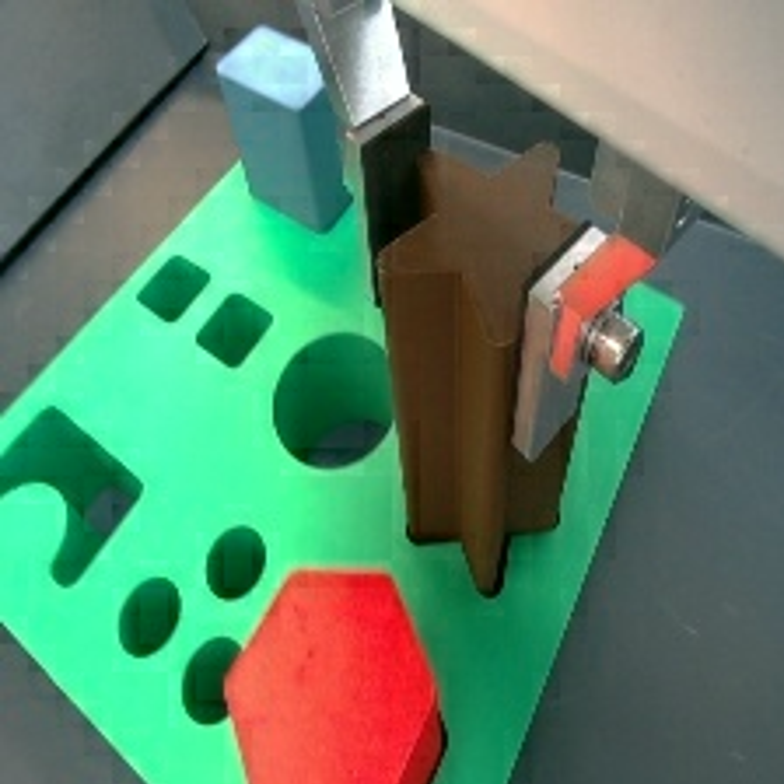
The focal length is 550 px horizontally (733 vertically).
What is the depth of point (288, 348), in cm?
23.8
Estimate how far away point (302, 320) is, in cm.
24.5
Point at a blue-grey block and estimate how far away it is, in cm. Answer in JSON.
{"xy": [292, 127], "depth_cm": 23.5}
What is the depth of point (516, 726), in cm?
17.3
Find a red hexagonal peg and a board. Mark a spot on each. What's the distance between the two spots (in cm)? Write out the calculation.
Red hexagonal peg: pixel (334, 705), depth ≈ 12.8 cm
Board: pixel (106, 456), depth ≈ 23.0 cm
Difference in the image plane ≈ 12.4 cm
Depth difference = 23.0 - 12.8 = 10.2 cm
Total distance = √(difference in the image plane² + depth difference²) = √(12.4² + 10.2²) = 16.1 cm
